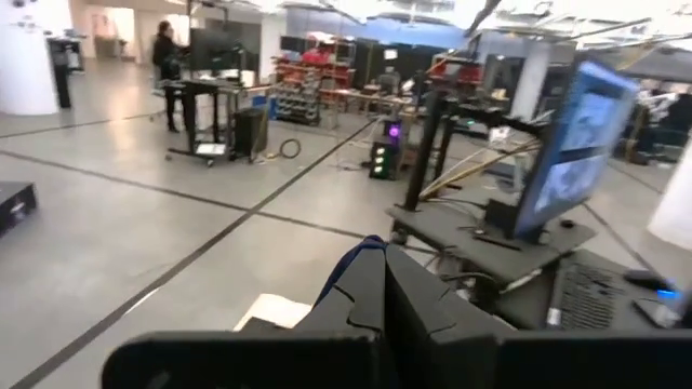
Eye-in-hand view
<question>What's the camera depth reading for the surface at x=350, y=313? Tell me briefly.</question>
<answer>The range from the camera to the surface at x=350, y=313 is 2.5 in.</answer>
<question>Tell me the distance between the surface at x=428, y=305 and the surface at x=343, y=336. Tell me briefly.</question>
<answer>The estimated distance from the surface at x=343, y=336 to the surface at x=428, y=305 is 1.4 in.</answer>
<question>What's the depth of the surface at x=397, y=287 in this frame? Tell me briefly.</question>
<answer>From the viewpoint of this photo, the surface at x=397, y=287 is 3.1 in away.</answer>
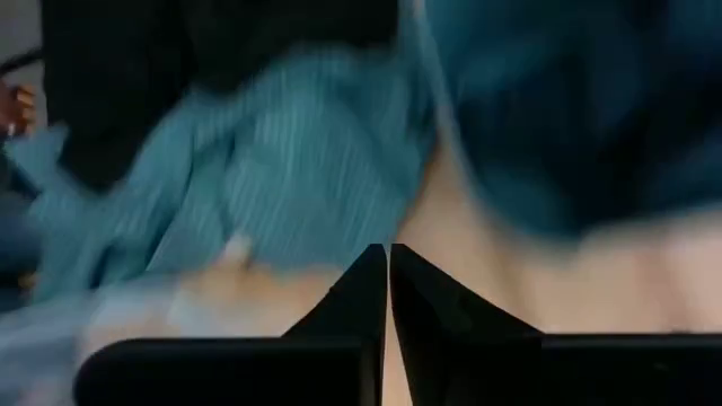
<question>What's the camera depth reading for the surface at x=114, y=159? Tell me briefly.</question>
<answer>The range from the camera to the surface at x=114, y=159 is 11.6 in.</answer>
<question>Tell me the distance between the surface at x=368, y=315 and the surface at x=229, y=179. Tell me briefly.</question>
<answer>The estimated distance from the surface at x=229, y=179 to the surface at x=368, y=315 is 8.7 in.</answer>
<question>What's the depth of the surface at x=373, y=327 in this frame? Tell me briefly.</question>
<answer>From the viewpoint of this photo, the surface at x=373, y=327 is 2.4 in away.</answer>
